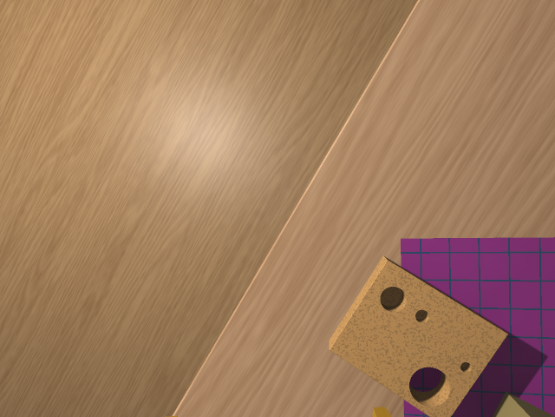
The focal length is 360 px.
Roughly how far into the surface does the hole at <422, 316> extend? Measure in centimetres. 1.0 cm.
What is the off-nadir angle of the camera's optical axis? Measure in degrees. 8 deg.
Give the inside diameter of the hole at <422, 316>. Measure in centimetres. 1.3 cm.
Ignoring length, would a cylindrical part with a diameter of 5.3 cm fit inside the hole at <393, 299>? No.
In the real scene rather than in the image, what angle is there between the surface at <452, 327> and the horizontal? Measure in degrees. 0 deg.
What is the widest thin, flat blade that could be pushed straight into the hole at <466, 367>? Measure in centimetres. 1.0 cm.
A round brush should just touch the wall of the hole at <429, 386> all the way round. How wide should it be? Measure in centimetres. 3.8 cm.
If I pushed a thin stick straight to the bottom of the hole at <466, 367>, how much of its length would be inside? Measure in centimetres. 1.1 cm.
